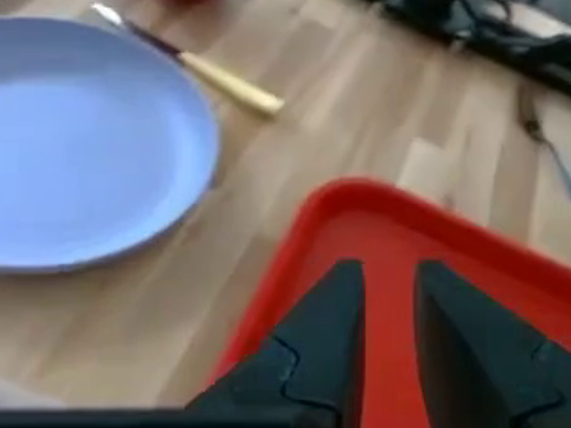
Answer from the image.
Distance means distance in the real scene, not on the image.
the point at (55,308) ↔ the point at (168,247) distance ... 86 mm
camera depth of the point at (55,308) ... 408 mm
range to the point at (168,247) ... 455 mm
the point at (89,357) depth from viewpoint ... 393 mm
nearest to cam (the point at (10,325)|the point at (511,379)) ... The point at (511,379)
